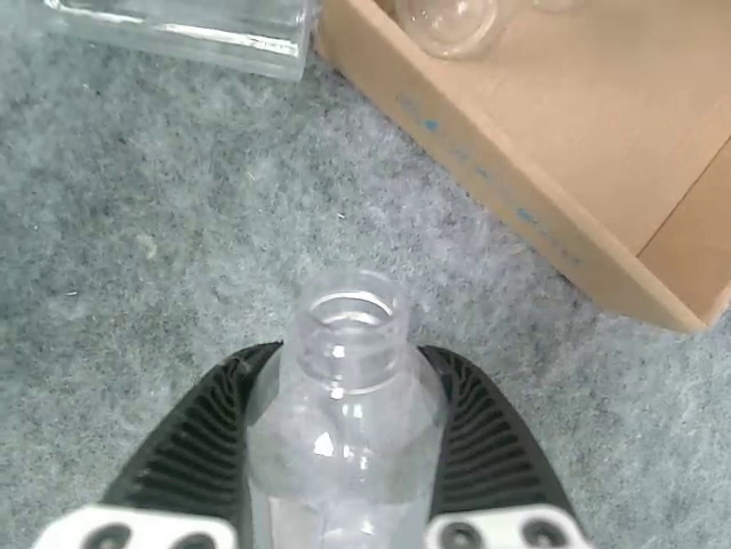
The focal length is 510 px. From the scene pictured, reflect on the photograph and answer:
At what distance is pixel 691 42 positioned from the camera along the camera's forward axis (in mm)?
214

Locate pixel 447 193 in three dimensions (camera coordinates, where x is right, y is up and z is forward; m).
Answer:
(0.028, 0.032, 0.202)

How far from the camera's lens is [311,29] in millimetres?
186

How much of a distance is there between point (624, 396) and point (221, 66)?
21.2 centimetres

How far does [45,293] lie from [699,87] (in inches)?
10.51

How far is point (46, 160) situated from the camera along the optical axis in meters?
0.174

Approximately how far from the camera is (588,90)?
0.680 feet

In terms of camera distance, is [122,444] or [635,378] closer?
[122,444]

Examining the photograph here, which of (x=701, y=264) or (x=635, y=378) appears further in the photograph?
(x=635, y=378)

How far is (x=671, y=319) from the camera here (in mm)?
169

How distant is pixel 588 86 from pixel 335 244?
120 mm

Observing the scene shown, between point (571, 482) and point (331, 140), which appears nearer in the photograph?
point (331, 140)

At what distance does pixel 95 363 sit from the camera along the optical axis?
183mm

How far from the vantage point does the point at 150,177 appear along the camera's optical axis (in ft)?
0.593

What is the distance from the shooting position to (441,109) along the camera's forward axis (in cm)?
15.0

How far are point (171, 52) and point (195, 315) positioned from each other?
0.092 meters

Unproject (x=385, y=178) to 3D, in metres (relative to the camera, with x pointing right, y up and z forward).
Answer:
(0.003, 0.037, 0.197)
